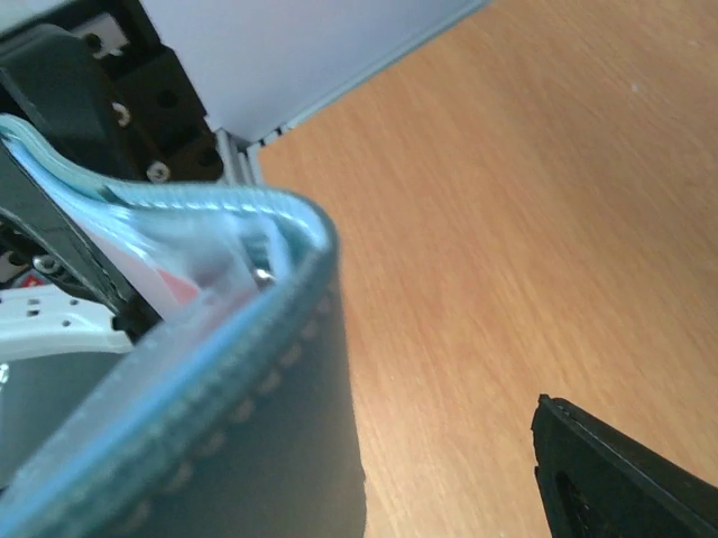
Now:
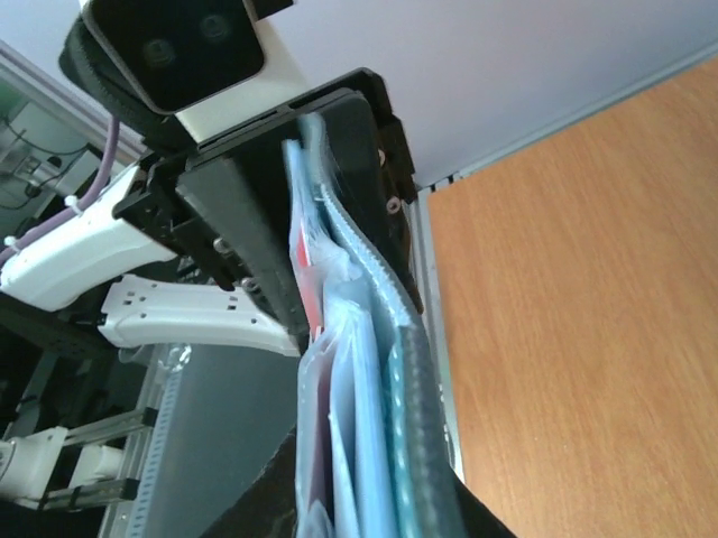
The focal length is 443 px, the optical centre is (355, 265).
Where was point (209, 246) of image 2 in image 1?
moved
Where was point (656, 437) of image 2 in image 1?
[489, 352]
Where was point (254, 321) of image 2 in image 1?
[66, 323]
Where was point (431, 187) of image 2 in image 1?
[260, 142]
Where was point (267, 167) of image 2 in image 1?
moved
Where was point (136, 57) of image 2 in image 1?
moved
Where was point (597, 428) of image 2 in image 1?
[442, 355]
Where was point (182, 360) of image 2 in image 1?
[1, 380]
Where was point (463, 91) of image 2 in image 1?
[276, 34]
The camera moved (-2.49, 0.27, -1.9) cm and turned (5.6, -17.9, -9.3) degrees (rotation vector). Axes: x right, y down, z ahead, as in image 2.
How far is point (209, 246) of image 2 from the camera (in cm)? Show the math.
In image 1: it moved, so can't triangulate
Estimated depth: about 19.2 cm
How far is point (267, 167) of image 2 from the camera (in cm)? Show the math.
In image 1: it moved, so can't triangulate
Estimated depth: about 14.1 cm
